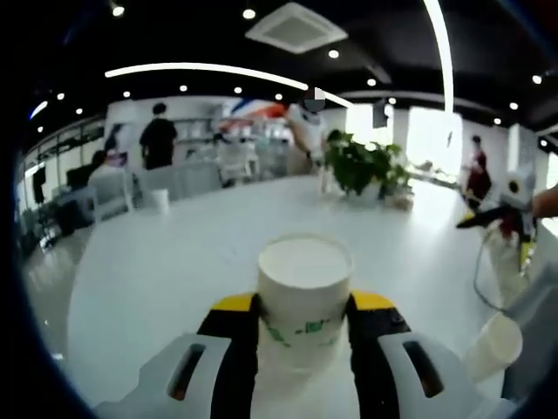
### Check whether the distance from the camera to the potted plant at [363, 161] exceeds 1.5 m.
no

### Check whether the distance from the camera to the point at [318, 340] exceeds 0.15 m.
no

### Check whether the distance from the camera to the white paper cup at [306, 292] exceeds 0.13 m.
no

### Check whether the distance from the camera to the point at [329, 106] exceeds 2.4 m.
yes

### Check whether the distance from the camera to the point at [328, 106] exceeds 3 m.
yes

